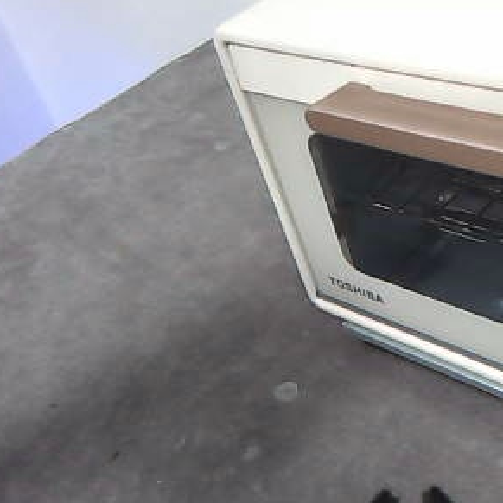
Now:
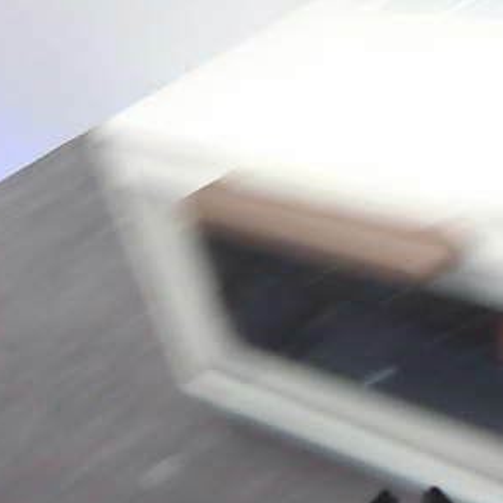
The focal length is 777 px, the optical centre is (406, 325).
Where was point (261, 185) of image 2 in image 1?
[408, 82]
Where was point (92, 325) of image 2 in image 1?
[208, 244]
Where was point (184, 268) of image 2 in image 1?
[312, 181]
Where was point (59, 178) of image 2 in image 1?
[169, 95]
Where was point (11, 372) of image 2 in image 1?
[131, 289]
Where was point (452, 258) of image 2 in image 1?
out of view
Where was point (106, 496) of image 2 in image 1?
[230, 417]
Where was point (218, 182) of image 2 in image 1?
[358, 80]
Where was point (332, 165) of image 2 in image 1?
[493, 55]
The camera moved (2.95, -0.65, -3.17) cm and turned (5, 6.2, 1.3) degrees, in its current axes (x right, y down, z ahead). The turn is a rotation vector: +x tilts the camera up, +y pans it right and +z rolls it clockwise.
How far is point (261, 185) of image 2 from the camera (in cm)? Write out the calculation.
Match in image 1: (408, 82)
Lens distortion: small
With the camera's turn undone = (408, 82) rotated by (-5, -6.2, -1.3) degrees = (320, 154)
Shift in x = 320 - 261 = 59 px
Pixels from centre = 320 - 406 = -86 px
Depth = (focal length × move right - pixels from centre × move ahead) / shift = (777 × 2.95 - (-86) × (-3.17)) / 59 = (2292.15 - 272.62) / 59 = 2019.53 / 59 = 34.2 cm
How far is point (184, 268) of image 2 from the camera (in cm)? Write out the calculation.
Match in image 1: (312, 181)
Lens distortion: small
With the camera's turn undone = (312, 181) rotated by (-5, -6.2, -1.3) degrees = (224, 251)
Shift in x = 224 - 184 = 40 px
Pixels from centre = 224 - 406 = -182 px
Depth = (focal length × move right - pixels from centre × move ahead) / shift = (777 × 2.95 - (-182) × (-3.17)) / 40 = (2292.15 - 576.94) / 40 = 1715.21 / 40 = 42.9 cm
